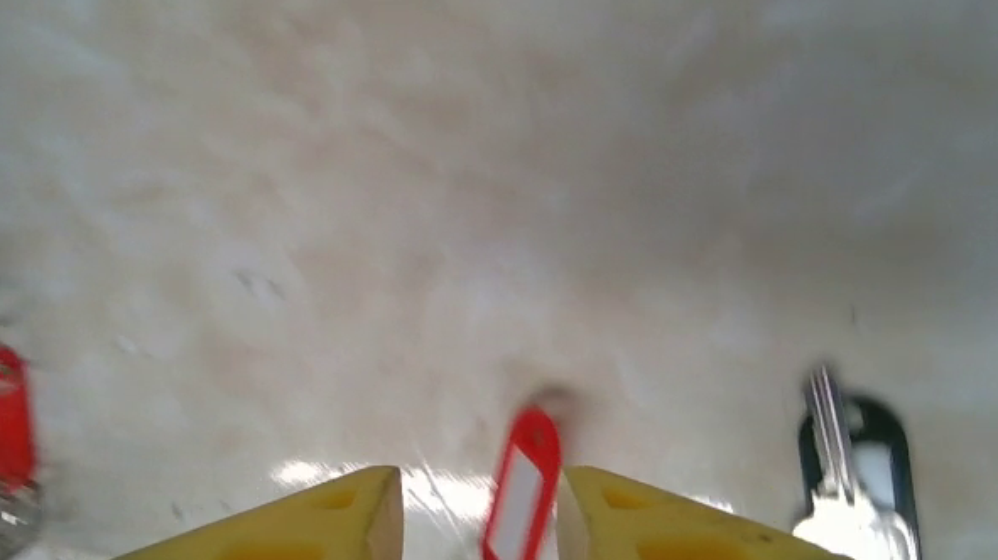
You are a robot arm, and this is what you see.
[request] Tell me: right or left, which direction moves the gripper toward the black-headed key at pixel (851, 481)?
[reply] right
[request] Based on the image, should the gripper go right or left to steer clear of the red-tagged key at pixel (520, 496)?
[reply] left
